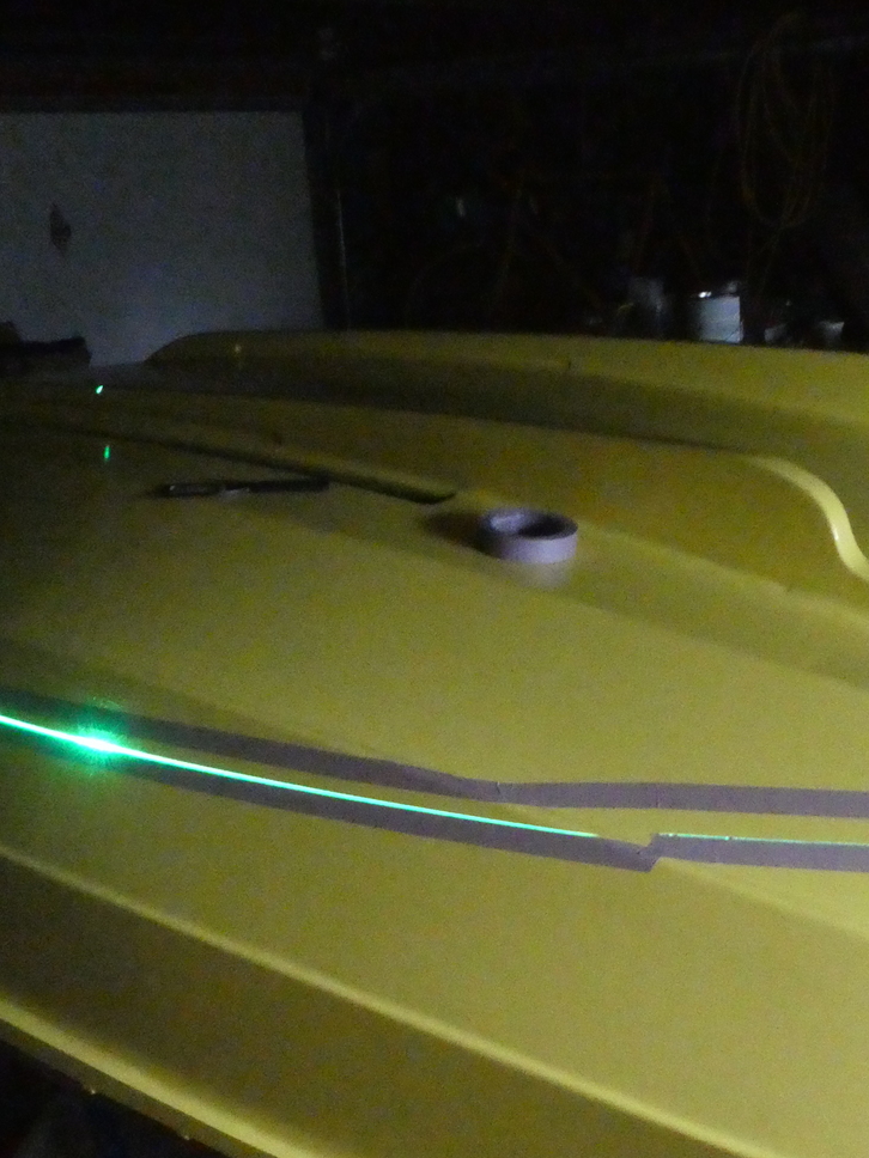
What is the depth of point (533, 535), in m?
1.31
